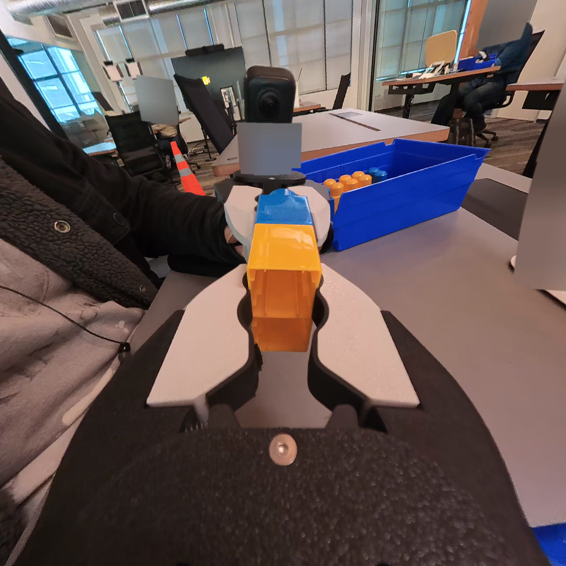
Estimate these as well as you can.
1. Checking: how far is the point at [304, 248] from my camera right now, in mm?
Approx. 110 mm.
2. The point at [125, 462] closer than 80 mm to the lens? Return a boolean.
True
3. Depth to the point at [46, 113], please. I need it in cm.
Approx. 57.6 cm.
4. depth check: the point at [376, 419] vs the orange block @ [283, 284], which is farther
The orange block @ [283, 284].
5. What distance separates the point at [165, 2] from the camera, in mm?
Approx. 4404 mm.
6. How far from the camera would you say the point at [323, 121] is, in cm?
Approx. 125.2 cm.
